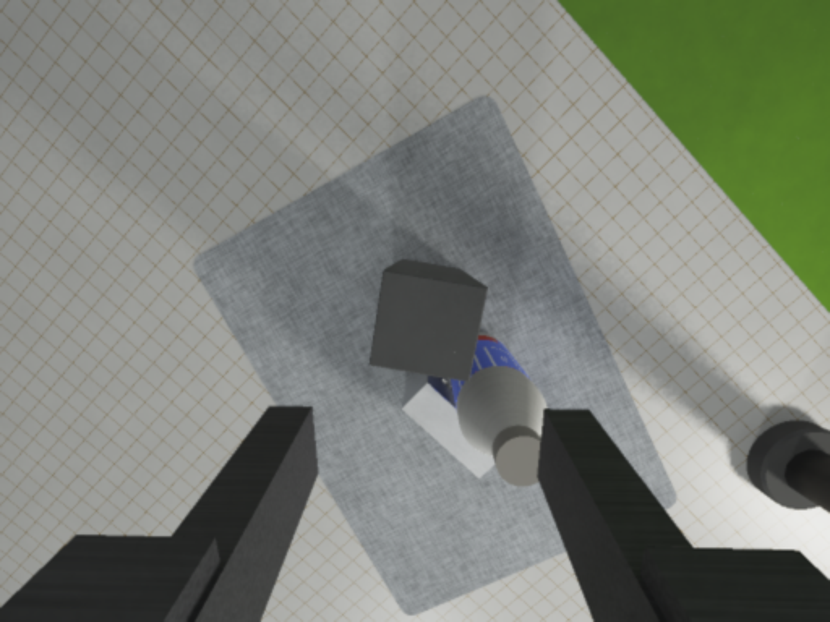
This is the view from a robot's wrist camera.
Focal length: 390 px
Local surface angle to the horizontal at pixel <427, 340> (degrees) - 0 deg
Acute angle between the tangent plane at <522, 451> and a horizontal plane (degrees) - 0 deg
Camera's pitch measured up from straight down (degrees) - 10 deg
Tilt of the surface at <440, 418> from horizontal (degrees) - 0 deg
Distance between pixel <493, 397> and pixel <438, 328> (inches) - 3 inches
